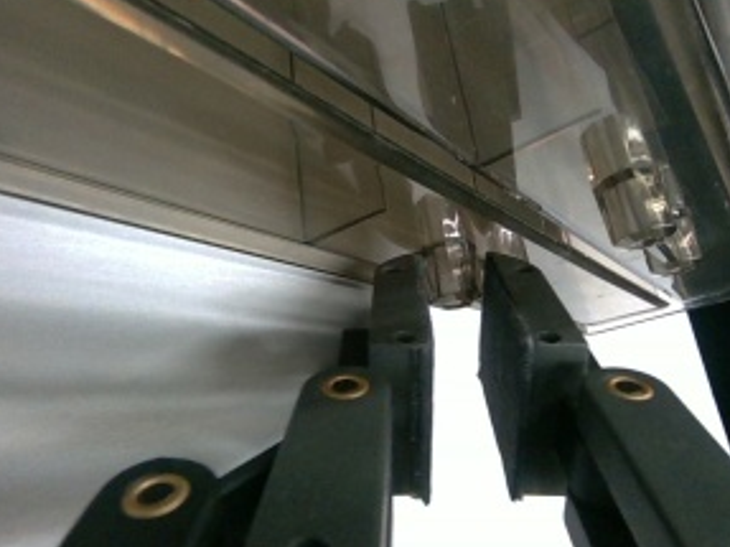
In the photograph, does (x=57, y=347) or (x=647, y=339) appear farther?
(x=647, y=339)

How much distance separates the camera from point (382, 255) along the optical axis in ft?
0.328

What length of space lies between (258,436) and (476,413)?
63 millimetres

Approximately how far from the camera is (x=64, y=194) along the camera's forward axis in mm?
67

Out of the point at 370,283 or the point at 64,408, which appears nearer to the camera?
the point at 64,408

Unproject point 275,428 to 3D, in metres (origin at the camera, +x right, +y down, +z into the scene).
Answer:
(-0.014, 0.024, 0.089)

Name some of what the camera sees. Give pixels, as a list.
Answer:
- small clear drawer handle (448, 250)
- box (247, 125)

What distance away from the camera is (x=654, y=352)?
0.296 meters

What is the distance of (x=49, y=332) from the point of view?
68mm

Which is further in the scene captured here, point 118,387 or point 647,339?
point 647,339

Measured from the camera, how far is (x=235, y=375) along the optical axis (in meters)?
0.086

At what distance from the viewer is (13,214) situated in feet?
0.225

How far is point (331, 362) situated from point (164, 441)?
0.091ft

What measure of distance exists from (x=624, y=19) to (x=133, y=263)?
67 millimetres

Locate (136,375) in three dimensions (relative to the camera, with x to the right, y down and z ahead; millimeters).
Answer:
(-30, 13, 74)

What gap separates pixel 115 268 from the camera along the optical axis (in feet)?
0.250

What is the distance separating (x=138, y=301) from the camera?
0.254 feet
